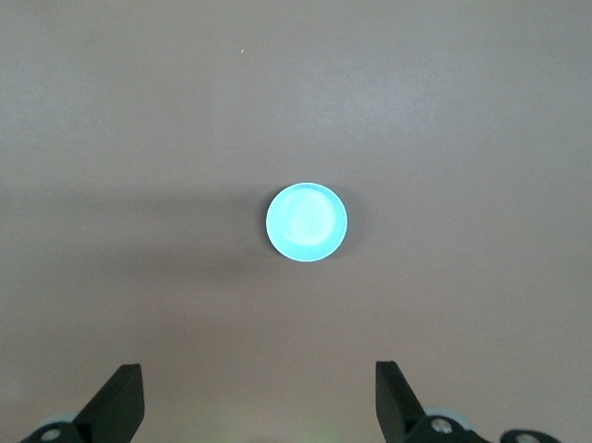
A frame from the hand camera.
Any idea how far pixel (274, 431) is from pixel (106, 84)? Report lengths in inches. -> 25.6 in or so.
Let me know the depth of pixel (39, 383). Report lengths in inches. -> Around 27.2 in.
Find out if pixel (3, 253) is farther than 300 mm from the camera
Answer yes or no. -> yes
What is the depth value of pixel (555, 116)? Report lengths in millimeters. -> That's 595 mm.
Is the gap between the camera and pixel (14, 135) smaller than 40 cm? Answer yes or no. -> no
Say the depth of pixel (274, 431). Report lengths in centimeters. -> Roughly 70.5 cm.
